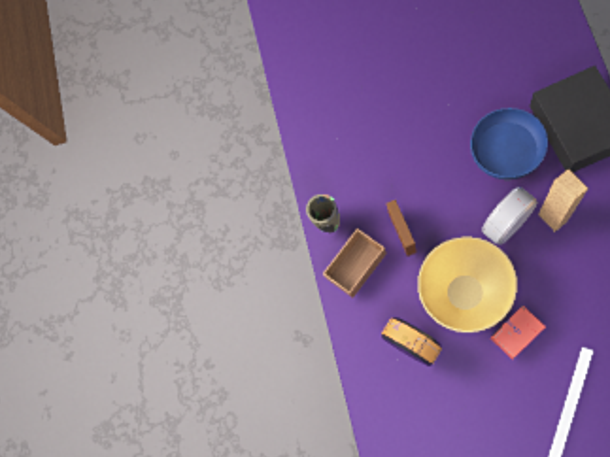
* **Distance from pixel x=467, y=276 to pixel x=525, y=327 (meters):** 0.116
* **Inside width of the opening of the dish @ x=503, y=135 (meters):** 0.111
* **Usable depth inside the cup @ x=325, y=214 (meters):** 0.070
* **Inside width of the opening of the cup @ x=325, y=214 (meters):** 0.038
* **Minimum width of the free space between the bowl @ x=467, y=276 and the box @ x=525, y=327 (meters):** 0.021
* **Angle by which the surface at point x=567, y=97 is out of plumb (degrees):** 90
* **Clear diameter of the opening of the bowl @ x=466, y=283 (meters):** 0.132
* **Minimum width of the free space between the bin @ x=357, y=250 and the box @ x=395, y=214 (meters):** 0.028
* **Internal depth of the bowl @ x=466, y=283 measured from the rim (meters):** 0.059
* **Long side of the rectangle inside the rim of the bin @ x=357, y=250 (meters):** 0.083
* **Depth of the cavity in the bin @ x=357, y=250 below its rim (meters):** 0.032
